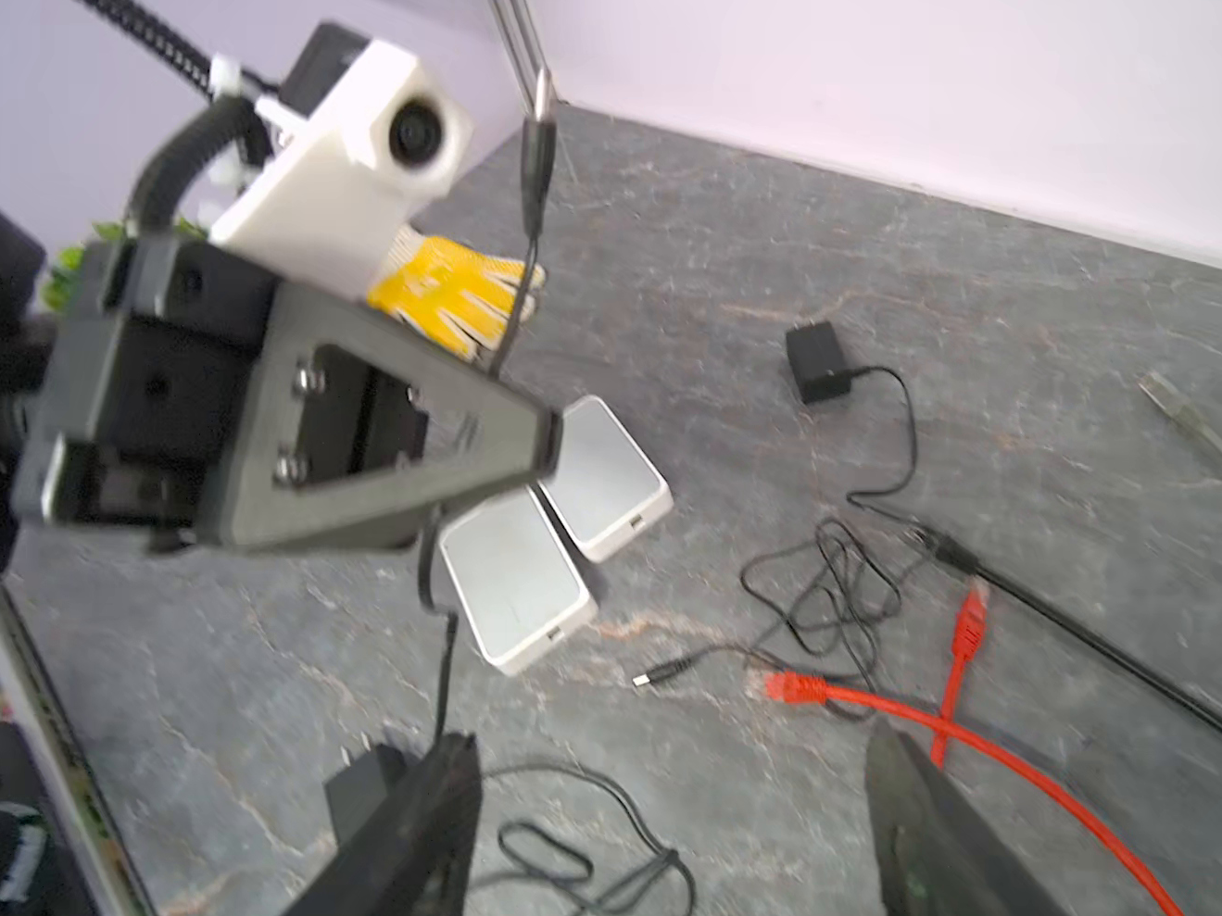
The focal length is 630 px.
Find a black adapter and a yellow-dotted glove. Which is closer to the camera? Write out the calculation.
Black adapter: at (813, 345), depth ≈ 45.0 cm
Yellow-dotted glove: at (443, 287), depth ≈ 60.9 cm
Comparison: 45.0 < 60.9
Closer to the camera: black adapter
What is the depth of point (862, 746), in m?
0.33
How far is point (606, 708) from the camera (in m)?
0.36
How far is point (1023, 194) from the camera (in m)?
0.53
